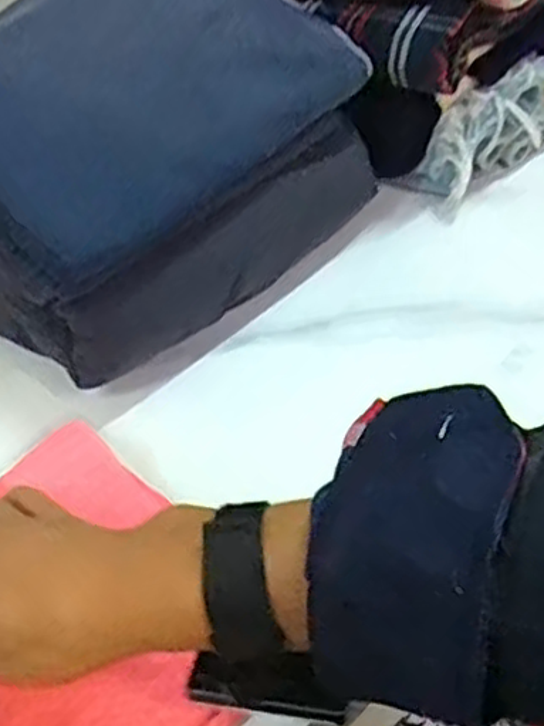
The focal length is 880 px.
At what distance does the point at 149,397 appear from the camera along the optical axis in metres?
0.57

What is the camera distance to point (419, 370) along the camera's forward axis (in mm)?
598

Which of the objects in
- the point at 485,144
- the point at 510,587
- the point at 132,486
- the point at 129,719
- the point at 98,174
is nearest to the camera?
the point at 510,587

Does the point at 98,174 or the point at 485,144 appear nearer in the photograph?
the point at 98,174

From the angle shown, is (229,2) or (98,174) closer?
(98,174)

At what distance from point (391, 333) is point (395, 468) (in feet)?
1.02

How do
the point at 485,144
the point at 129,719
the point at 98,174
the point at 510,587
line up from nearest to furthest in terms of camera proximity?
1. the point at 510,587
2. the point at 129,719
3. the point at 98,174
4. the point at 485,144

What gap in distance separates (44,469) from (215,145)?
239mm

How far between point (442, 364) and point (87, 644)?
338 millimetres

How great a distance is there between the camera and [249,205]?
60.8cm

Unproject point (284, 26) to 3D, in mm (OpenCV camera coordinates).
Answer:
(9, -215, 612)

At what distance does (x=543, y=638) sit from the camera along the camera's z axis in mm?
283

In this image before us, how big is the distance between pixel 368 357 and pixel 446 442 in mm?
299

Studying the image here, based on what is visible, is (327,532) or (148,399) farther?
(148,399)

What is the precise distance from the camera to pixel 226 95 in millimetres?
587

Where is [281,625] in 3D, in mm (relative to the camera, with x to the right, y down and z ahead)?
(4, 100, 322)

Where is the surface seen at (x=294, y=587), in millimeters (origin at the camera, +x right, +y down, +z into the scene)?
(9, 85, 322)

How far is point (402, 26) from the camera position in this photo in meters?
0.64

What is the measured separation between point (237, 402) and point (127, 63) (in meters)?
0.23

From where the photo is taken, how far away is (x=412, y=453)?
0.984 ft

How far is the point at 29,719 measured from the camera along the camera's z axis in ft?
1.31

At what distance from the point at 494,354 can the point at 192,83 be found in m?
0.26

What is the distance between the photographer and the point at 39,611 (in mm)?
345
